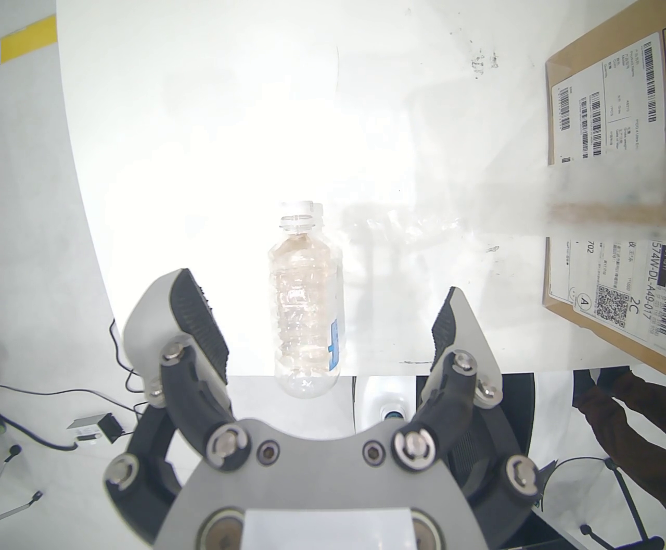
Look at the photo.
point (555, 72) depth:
19.2 cm
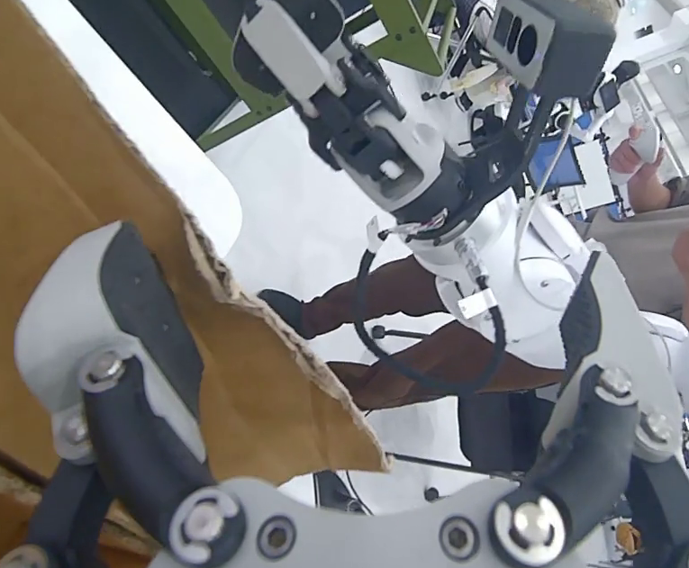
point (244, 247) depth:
136.5 cm
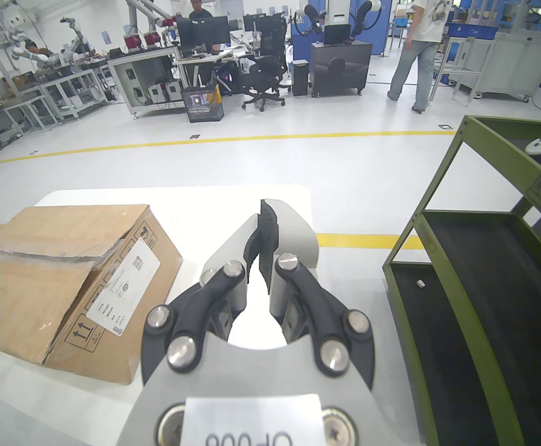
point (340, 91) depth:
237.2 cm
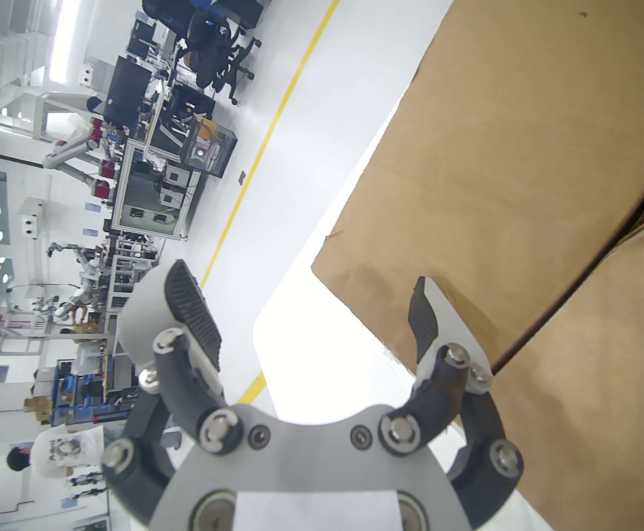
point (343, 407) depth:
34.6 cm
